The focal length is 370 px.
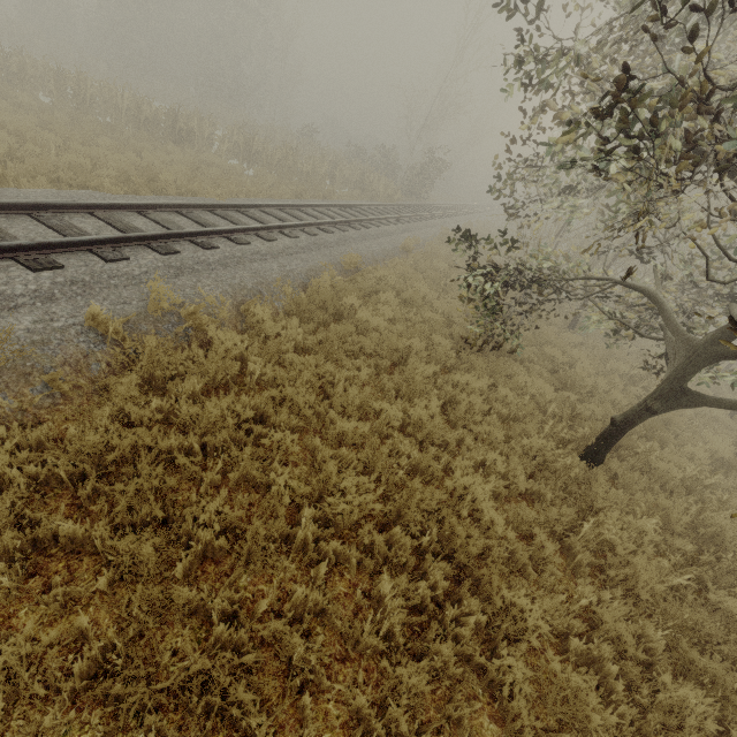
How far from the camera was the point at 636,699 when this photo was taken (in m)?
3.60

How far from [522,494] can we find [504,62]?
592 centimetres

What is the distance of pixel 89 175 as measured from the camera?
9.63 m

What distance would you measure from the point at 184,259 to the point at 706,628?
9403 mm

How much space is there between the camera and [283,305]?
314 inches

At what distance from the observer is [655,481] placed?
23.6ft

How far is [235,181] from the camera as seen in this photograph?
15.2m

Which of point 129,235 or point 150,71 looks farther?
point 150,71

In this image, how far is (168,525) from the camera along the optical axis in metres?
3.71

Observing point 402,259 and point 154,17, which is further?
point 154,17

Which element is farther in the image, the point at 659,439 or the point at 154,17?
the point at 154,17

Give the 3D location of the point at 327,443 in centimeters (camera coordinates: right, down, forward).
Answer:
(-59, 109, 534)

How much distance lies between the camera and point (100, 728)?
2.31 m

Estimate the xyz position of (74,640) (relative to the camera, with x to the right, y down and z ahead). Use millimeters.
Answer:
(-2236, 2070, 2801)

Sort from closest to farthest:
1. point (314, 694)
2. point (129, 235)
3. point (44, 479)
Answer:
point (314, 694)
point (44, 479)
point (129, 235)

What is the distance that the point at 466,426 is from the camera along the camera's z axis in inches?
257

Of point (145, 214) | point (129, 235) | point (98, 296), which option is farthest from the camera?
point (145, 214)

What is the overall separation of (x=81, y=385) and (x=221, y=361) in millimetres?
1637

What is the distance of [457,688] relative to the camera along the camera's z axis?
3.27 meters

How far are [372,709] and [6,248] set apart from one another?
7097 mm

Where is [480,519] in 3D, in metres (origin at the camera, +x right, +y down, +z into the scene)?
(1.51, 2.03, 4.94)
